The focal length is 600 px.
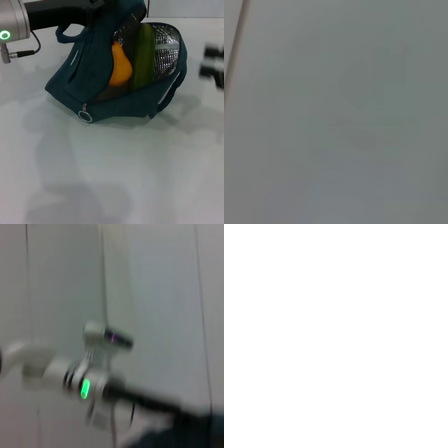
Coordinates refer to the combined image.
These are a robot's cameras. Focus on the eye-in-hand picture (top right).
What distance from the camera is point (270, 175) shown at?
0.404m

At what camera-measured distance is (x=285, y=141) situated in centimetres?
40.2

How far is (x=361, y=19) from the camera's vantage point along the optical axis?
41.4 centimetres

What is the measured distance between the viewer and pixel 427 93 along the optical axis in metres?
0.523

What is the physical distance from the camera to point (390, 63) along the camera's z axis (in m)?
0.460

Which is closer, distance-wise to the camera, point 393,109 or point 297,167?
point 297,167

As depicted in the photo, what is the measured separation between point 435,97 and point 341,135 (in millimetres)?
128

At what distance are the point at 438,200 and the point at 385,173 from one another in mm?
134

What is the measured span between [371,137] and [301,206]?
8.2cm

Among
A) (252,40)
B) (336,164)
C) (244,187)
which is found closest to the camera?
(252,40)

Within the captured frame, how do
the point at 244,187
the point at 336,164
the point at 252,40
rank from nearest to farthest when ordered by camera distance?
the point at 252,40
the point at 244,187
the point at 336,164

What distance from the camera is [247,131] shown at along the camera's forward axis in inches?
14.59

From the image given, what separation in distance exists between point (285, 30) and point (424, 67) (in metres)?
0.176

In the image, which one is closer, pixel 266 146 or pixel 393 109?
pixel 266 146

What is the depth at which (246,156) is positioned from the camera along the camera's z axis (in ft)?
1.244

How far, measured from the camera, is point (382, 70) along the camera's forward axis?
1.495ft

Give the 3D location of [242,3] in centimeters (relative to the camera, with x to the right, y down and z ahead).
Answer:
(-5.1, -5.9, 32.8)

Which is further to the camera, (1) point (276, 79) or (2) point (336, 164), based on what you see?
(2) point (336, 164)

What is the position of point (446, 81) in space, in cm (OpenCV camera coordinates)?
(10.1, -2.8, 54.2)

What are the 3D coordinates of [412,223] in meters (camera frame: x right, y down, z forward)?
(0.077, 0.113, 0.602)

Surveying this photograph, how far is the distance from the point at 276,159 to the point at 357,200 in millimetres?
123

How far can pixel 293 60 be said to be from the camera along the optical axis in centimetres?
37.7
